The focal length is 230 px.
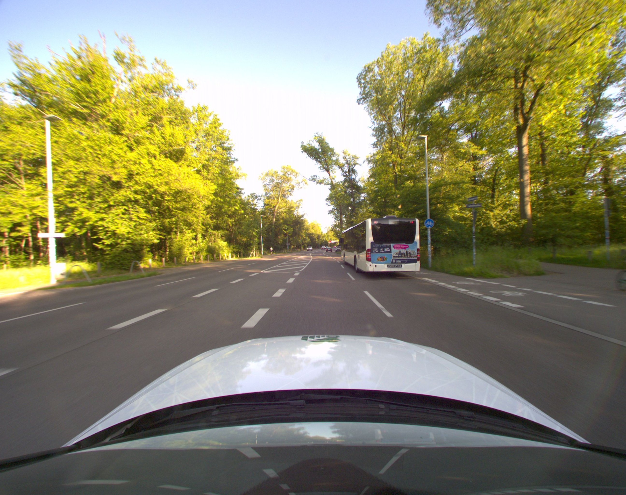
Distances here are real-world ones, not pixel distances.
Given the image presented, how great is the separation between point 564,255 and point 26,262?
42.7 m

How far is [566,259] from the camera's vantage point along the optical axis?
45.2ft

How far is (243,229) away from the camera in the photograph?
42.8 m

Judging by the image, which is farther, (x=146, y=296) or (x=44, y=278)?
(x=44, y=278)

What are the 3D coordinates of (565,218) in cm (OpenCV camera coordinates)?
(1785, -195, 1685)

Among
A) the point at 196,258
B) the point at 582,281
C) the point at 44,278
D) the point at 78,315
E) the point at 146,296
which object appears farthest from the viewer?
the point at 196,258

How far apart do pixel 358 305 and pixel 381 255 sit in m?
4.36

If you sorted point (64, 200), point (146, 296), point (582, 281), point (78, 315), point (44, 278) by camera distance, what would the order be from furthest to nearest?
point (64, 200) > point (44, 278) > point (582, 281) > point (146, 296) > point (78, 315)

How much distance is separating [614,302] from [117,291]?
15773mm

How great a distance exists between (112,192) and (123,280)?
6594mm

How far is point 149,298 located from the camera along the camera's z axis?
772cm

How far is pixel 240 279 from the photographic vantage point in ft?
40.0

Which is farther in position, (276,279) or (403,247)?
(276,279)

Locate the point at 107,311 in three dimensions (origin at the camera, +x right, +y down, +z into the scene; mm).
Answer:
(-5458, 1682, 6080)

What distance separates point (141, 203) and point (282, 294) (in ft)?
57.1

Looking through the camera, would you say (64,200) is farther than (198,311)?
Yes

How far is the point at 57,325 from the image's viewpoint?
4.99m

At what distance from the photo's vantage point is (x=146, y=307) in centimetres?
649

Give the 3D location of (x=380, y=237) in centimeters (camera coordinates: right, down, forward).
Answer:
(273, -38, 1014)

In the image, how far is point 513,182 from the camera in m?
29.5

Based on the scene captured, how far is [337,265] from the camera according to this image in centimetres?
2106

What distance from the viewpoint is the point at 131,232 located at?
52.9 ft

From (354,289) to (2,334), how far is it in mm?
8500
